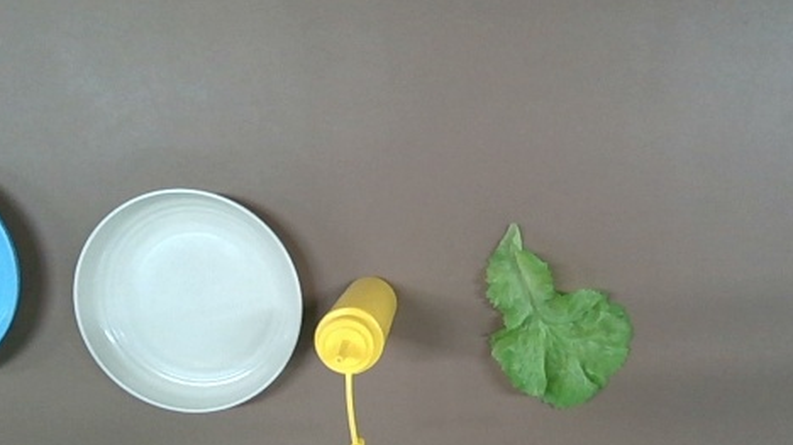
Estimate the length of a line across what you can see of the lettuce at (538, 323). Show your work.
Physical span ≈ 14.2 cm
Opposite edges: (485, 282), (608, 377)
Apparent span = √((608 - 485)² + (377 - 282)²) = 155 px
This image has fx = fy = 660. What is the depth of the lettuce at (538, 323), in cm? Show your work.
Depth = focal length · physical span / apparent span = 660 · 14.2 / 155 = 60.5 cm
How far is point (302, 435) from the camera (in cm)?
61.2
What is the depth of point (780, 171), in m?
0.569
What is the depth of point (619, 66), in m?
0.554
